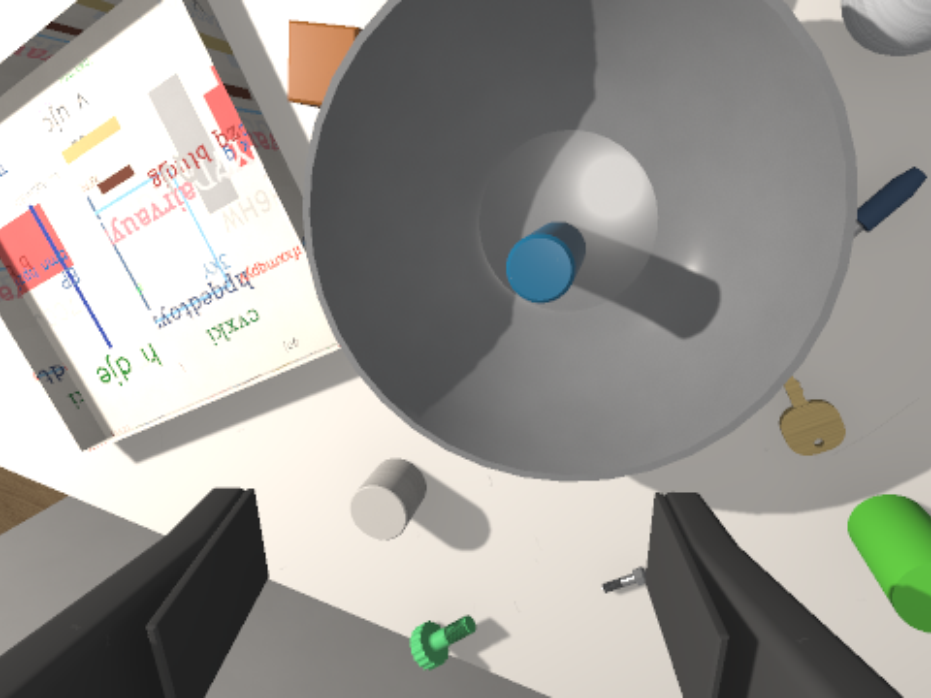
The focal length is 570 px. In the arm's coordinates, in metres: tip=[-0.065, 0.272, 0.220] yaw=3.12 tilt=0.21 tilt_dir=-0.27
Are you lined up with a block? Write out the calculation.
Block: at (315, 59)
Going straight down, the gripper lands at: (541, 351)
Error right in the image ≈ -0.092 m
Error up in the image ≈ 0.122 m
Image right, in the arm's axes = (cos(yaw), sin(yaw)) = (cos(3.12), sin(3.12)) = (-1.000, 0.022)
Image up, in the arm's axes = (-sin(yaw), cos(yaw)) = (-0.022, -1.000)
Move = error right × image right + error up × image up = -0.092 × (-1.000, 0.022) + 0.122 × (-0.022, -1.000) = (0.089, -0.124) m
Goal = tip + move = (-0.065, 0.272) + (0.089, -0.124) = (0.024, 0.148) m
Distance to move = √(0.089² + (-0.124)²) = 0.153 m
Lined up (within 0.02 m)? 0.153 ≥ 0.02, so no
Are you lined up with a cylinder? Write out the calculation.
Cylinder: at (545, 262)
Going straight down, the gripper lands at: (541, 351)
Error right in the image ≈ 0.007 m
Error up in the image ≈ 0.048 m
Image right, in the arm's axes = (cos(yaw), sin(yaw)) = (cos(3.12), sin(3.12)) = (-1.000, 0.022)
Image up, in the arm's axes = (-sin(yaw), cos(yaw)) = (-0.022, -1.000)
Move = error right × image right + error up × image up = 0.007 × (-1.000, 0.022) + 0.048 × (-0.022, -1.000) = (-0.008, -0.048) m
Goal = tip + move = (-0.065, 0.272) + (-0.008, -0.048) = (-0.073, 0.224) m
Distance to move = √((-0.008)² + (-0.048)²) = 0.049 m
Lined up (within 0.02 m)? 0.049 ≥ 0.02, so no
